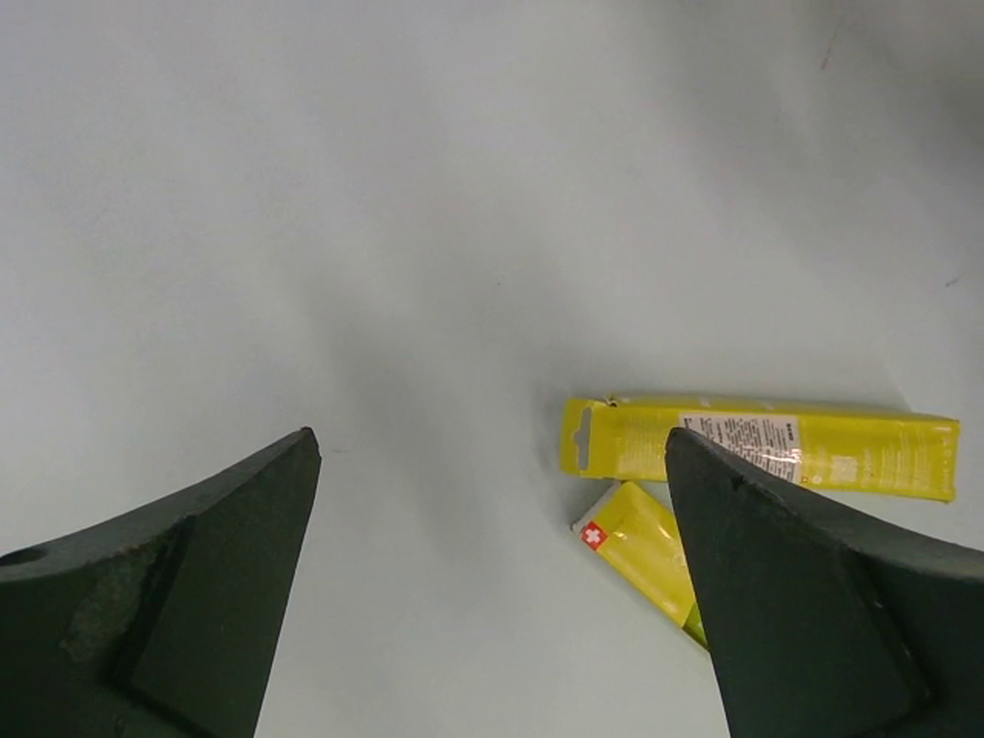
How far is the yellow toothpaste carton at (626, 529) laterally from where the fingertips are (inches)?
2.4 to the right

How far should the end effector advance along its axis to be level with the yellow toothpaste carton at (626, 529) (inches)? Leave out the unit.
1.5

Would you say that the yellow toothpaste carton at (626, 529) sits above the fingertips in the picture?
no

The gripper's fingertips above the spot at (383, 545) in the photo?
yes

